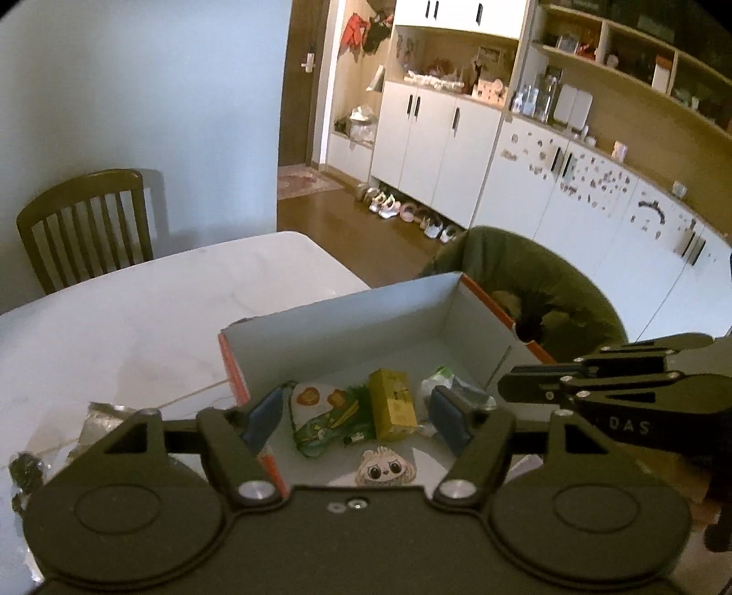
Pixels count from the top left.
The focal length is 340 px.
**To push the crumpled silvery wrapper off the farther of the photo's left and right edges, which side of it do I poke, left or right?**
left

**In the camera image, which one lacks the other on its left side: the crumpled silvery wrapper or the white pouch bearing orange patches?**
the crumpled silvery wrapper

